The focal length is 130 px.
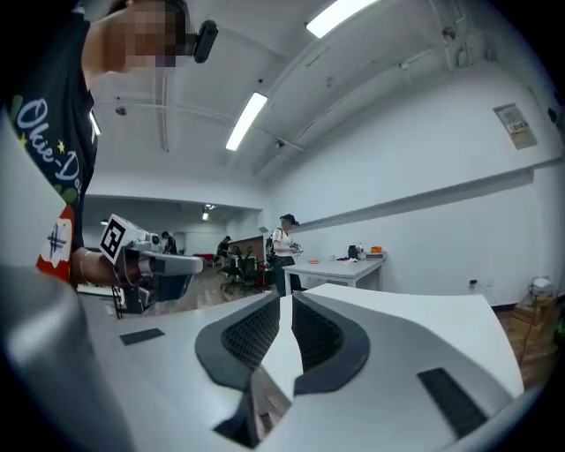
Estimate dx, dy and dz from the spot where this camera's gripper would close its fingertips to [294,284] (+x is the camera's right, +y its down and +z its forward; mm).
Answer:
(175, 815, 1752)

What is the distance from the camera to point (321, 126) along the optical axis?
2071 millimetres

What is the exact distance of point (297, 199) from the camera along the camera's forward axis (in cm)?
289.0

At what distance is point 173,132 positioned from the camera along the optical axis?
1933 mm

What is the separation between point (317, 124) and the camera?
2023 mm

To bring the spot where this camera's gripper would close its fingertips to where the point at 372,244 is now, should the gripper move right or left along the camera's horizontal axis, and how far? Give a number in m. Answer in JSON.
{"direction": "right", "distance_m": 1.292}

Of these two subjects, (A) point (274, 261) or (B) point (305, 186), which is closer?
(A) point (274, 261)

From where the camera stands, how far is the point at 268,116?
6.474 ft

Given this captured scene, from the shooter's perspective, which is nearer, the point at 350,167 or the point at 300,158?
the point at 350,167

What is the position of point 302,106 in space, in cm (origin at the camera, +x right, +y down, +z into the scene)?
(32.9, -203.2, 180.3)

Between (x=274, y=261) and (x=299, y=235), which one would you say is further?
(x=299, y=235)

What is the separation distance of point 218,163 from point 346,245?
3.568 m

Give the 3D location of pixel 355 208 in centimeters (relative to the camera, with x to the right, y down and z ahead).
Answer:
(107.4, -25.3, 182.7)

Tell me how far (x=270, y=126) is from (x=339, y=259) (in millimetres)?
2708

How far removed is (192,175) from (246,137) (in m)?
1.603

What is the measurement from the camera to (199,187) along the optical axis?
9.369 ft

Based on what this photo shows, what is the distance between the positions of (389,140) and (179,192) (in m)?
4.063

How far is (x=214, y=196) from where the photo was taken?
120.84 inches

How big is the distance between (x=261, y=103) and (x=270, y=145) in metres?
1.418

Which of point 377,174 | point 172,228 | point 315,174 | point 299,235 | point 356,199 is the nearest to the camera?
point 377,174

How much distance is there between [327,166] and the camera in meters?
2.225

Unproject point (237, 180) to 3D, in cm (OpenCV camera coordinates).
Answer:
(-123.4, -124.1, 343.9)

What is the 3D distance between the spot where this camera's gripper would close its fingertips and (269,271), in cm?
193.5

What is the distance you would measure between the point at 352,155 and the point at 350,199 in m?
0.704

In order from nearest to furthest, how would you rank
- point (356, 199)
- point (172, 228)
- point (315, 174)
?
point (356, 199)
point (315, 174)
point (172, 228)

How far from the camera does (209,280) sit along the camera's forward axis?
3639mm

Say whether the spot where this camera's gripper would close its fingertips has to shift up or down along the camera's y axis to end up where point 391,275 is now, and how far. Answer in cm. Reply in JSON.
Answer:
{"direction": "down", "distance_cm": 61.7}
